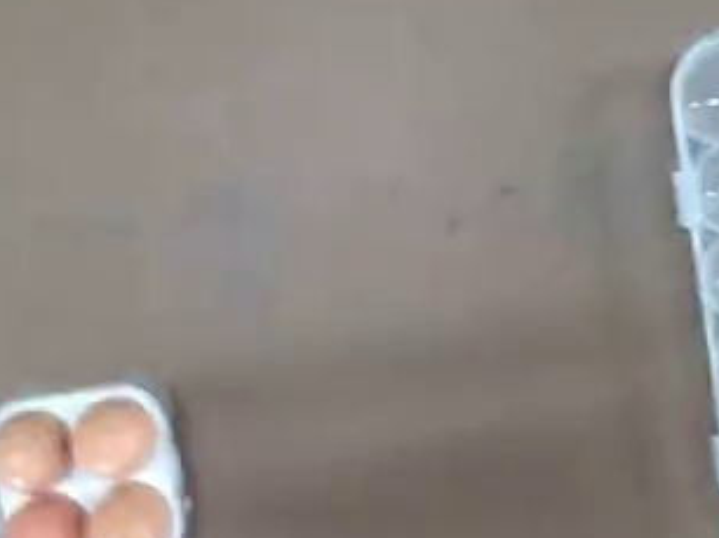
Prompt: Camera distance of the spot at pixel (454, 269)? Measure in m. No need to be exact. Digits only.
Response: 0.50

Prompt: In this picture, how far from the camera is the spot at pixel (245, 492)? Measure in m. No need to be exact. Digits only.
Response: 0.51

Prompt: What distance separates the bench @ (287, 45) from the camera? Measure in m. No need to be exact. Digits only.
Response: 0.50

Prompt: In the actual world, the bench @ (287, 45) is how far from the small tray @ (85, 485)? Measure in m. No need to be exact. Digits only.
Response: 0.26

